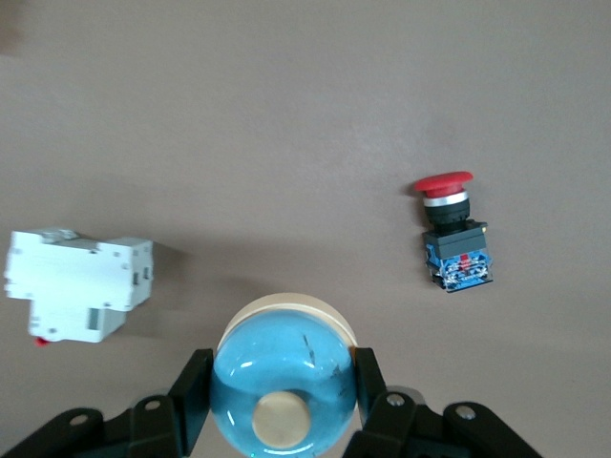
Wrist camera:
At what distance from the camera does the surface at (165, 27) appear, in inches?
9.9 inches

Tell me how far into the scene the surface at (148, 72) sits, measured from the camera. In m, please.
0.254 meters

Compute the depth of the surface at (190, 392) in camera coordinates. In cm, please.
12.4 centimeters

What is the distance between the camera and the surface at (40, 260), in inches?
9.0 inches

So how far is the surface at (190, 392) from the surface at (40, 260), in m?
0.170 meters

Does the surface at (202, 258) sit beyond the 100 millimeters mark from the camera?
yes

